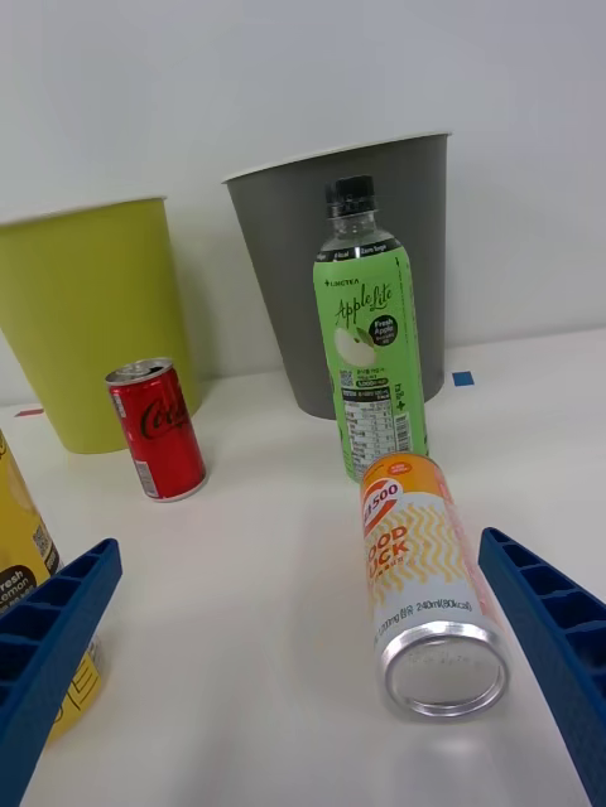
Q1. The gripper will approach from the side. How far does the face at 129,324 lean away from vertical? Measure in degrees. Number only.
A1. 5

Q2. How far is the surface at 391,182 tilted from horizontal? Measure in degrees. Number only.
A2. 78

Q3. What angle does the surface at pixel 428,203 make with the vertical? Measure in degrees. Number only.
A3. 7

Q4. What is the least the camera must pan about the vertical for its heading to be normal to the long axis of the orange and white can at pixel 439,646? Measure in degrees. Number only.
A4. 88

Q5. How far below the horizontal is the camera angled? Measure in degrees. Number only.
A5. 23

